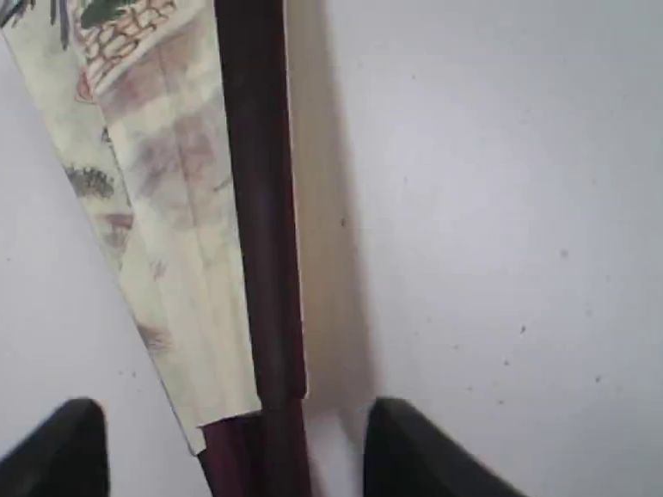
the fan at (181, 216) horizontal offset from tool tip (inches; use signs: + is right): -0.5
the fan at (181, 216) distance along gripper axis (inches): 4.1
